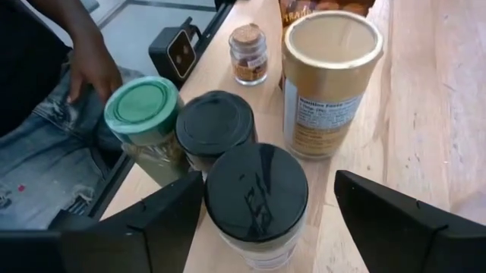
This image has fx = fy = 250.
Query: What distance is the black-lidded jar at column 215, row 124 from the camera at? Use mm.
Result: 131 mm.
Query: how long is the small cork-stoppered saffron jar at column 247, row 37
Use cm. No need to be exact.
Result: 7 cm.
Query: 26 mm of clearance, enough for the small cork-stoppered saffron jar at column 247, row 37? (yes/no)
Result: No.
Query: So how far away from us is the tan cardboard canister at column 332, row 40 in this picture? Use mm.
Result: 153 mm.
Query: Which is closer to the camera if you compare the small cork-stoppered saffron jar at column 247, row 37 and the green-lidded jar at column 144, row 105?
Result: The green-lidded jar.
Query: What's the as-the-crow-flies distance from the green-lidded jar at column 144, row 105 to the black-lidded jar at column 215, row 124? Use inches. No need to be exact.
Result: 2 in.
